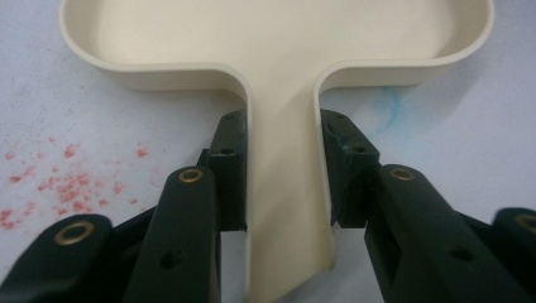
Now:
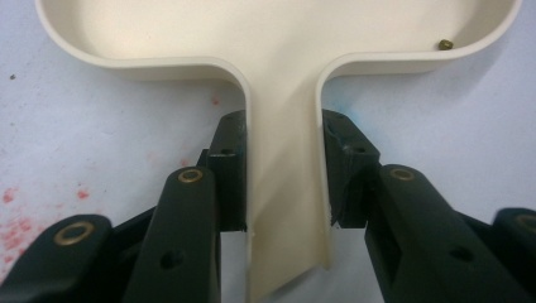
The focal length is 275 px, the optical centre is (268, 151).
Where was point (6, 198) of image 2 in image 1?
[68, 154]
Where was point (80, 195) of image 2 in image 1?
[139, 153]
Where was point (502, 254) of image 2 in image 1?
on the gripper
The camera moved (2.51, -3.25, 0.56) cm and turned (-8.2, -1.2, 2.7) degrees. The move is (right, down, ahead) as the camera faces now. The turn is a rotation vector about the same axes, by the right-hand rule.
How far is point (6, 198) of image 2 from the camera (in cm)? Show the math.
Same point in image 1: (68, 154)
Lens distortion: small
With the camera's turn undone = (68, 154) rotated by (8.2, 1.2, -2.7) degrees = (75, 124)
Shift in y = 124 - 198 = -74 px
Pixels from centre = 124 - 151 = -27 px
Depth = (focal length * move down - pixels from centre * move ahead) / shift = (275 * (-3.25) - (-27) * 0.56) / (-74) = (-893.75 - (-15.12)) / (-74) = -878.63 / (-74) = 11.9 cm
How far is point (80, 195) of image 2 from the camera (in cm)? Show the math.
Same point in image 1: (139, 153)
Lens distortion: small
With the camera's turn undone = (139, 153) rotated by (8.2, 1.2, -2.7) degrees = (144, 120)
Shift in y = 120 - 195 = -75 px
Pixels from centre = 120 - 151 = -31 px
Depth = (focal length * move down - pixels from centre * move ahead) / shift = (275 * (-3.25) - (-31) * 0.56) / (-75) = (-893.75 - (-17.36)) / (-75) = -876.39 / (-75) = 11.7 cm
